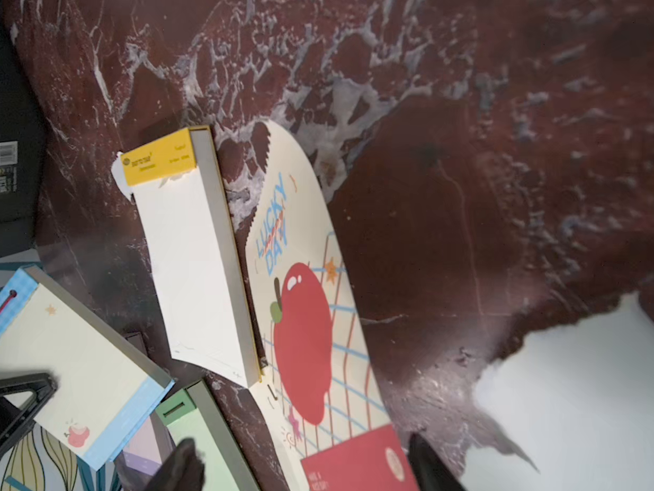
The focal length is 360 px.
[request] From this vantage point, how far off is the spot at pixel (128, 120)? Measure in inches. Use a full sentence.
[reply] The camera is separated from the spot at pixel (128, 120) by 9.8 inches.
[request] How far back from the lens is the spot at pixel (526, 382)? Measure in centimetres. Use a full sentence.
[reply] The range from the camera to the spot at pixel (526, 382) is 11.8 centimetres.
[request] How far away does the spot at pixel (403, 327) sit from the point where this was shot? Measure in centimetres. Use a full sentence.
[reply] Along the camera's viewing axis, the spot at pixel (403, 327) is 14.9 centimetres out.
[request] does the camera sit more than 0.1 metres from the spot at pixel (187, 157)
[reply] Yes.
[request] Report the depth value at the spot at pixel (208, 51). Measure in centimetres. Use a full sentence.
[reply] In this image, the depth of the spot at pixel (208, 51) is roughly 17.9 centimetres.
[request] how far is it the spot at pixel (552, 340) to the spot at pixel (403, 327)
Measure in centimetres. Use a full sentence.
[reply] The 3D distance between the spot at pixel (552, 340) and the spot at pixel (403, 327) comes to 5.1 centimetres.
